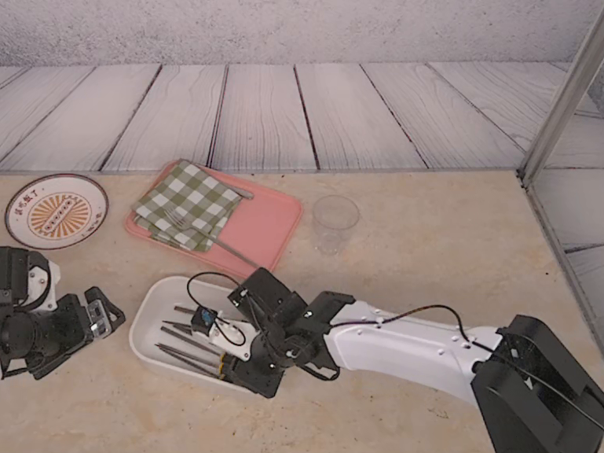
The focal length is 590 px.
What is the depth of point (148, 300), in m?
0.970
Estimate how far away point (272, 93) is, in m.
1.131
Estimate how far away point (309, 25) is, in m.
1.023
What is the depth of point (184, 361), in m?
0.959
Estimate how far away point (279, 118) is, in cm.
117.0
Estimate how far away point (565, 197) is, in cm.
117.8
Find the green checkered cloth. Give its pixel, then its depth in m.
(188, 206), 1.157 m
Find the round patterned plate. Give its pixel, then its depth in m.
(48, 211), 1.174 m
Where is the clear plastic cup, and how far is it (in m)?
(332, 215), 1.118 m
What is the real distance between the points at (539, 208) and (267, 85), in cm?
63.6
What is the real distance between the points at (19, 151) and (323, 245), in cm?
65.5
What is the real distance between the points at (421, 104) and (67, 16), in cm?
67.9
